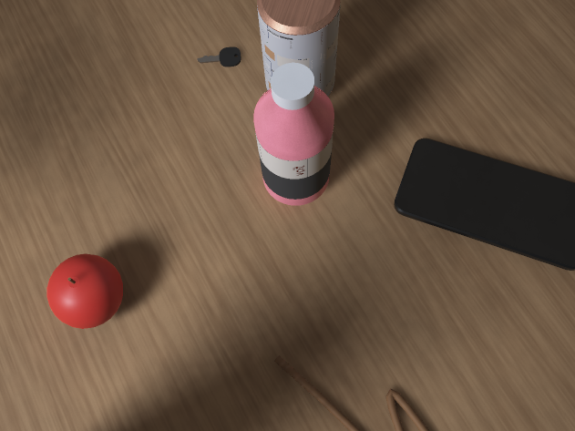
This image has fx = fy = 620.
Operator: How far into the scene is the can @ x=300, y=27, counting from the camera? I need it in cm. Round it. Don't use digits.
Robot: Forty-eight centimetres
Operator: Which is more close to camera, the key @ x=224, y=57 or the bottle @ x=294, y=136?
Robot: The bottle
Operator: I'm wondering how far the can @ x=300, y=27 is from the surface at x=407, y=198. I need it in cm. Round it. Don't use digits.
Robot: Seventeen centimetres
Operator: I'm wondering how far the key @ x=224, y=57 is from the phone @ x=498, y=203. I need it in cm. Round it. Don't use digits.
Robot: Twenty-nine centimetres
